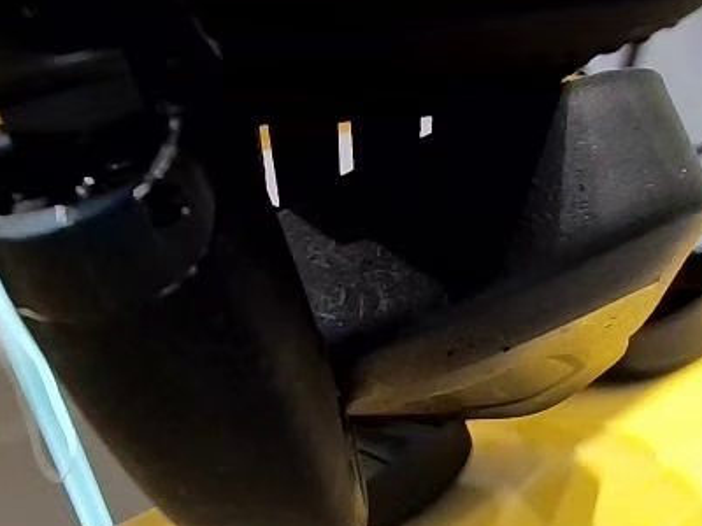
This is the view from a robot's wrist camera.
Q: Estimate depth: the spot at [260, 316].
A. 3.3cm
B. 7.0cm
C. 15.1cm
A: B
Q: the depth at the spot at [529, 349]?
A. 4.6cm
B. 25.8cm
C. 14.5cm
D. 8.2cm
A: D
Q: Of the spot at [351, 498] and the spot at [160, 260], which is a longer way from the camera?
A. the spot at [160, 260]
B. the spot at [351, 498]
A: B
